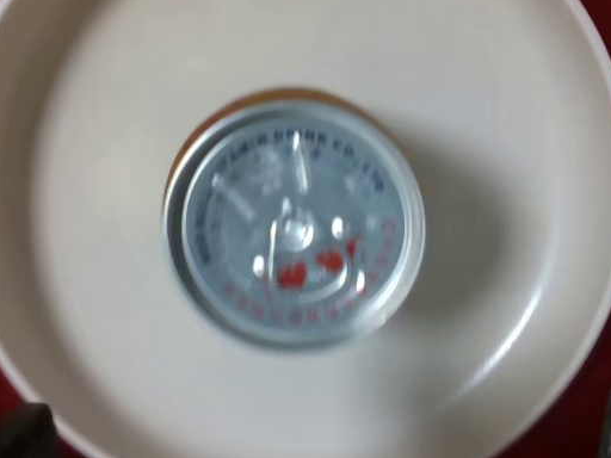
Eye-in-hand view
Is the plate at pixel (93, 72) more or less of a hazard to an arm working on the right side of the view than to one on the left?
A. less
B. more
A.
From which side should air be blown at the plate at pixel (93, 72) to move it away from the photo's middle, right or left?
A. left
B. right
B.
